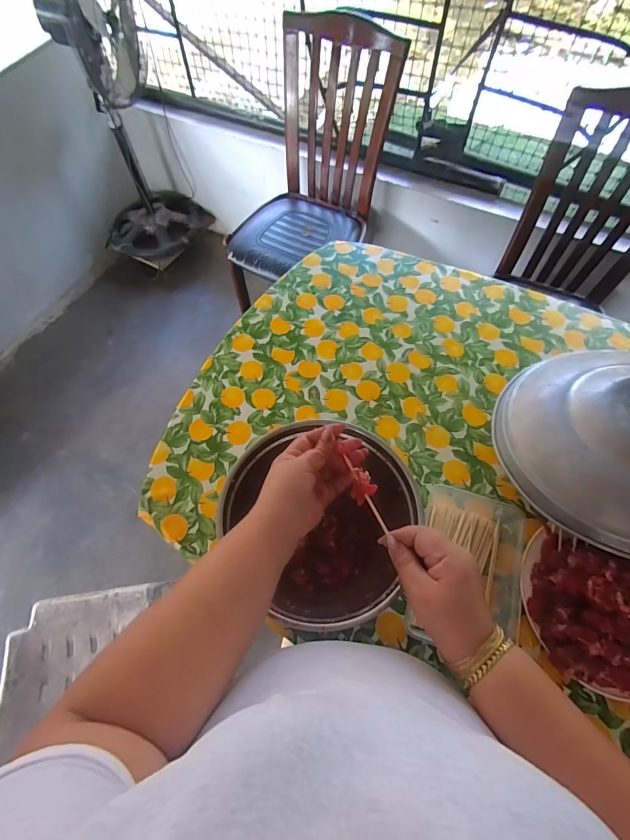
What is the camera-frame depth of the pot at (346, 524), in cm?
57.5
